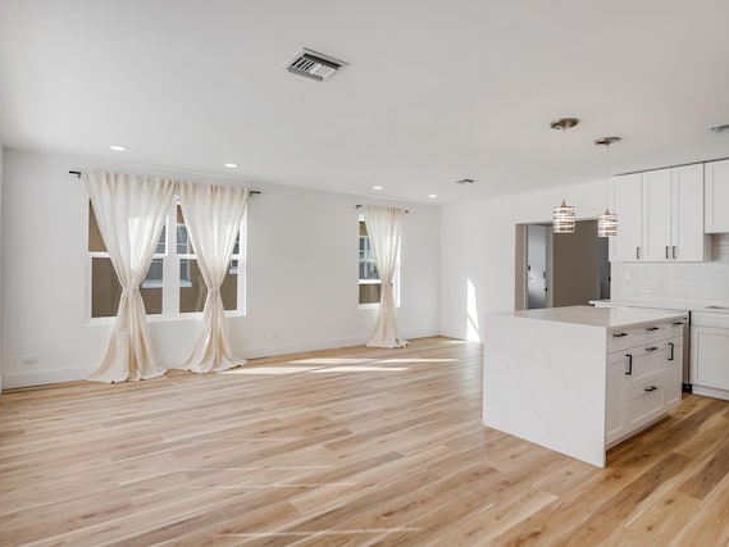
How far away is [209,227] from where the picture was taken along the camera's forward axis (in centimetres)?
570

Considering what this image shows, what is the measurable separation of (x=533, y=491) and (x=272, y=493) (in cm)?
153

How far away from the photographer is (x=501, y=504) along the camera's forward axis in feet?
7.92

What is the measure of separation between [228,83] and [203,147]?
1718 mm

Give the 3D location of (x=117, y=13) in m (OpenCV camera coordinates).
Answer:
(-1.19, -1.26, 2.15)

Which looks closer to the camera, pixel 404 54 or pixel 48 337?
pixel 404 54

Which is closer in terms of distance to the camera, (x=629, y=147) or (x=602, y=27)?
(x=602, y=27)

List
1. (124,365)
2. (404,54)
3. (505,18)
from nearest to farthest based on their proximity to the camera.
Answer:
(505,18) → (404,54) → (124,365)

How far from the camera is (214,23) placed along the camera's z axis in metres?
2.22

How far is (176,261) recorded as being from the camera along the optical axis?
18.4 feet

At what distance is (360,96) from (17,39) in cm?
197

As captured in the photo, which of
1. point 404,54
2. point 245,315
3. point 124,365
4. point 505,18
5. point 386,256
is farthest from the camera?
point 386,256

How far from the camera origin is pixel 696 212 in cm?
472

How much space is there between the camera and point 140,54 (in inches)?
100

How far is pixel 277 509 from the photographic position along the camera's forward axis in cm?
240

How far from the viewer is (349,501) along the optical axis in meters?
2.47

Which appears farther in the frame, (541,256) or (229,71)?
(541,256)

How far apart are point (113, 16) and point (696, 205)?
218 inches

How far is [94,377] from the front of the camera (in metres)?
4.96

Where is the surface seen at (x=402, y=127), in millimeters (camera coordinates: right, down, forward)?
(334, -1261, 3762)

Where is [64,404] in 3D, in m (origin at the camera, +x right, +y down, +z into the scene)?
(-2.81, 1.23, 4.18)

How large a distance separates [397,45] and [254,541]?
2664 mm

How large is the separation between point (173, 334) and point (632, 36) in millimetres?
5396
